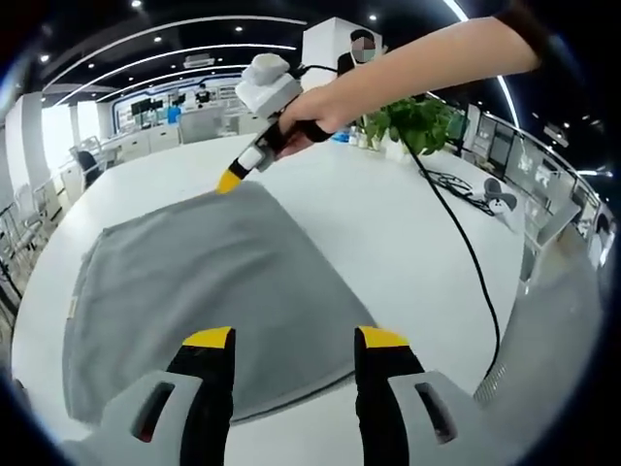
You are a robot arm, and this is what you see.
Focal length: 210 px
From the camera, how far is the white table at (408, 223)? Answer in cm.
34.0 cm
Which is nearest the camera out of the point at (425, 288) and the point at (128, 217)?
the point at (425, 288)
What's the z-distance of the point at (394, 306) from the camera? Answer in cm.
20.1 cm
Is the point at (472, 234) nearer the camera than the point at (419, 271), or is it the reverse?
the point at (419, 271)
Give me the range from the camera to the point at (326, 278). Answer in cm.
23.0 cm
Estimate how far the point at (425, 288) lies from the white table at (408, 223) in the physical scene. Answer in cm.
15.3 cm
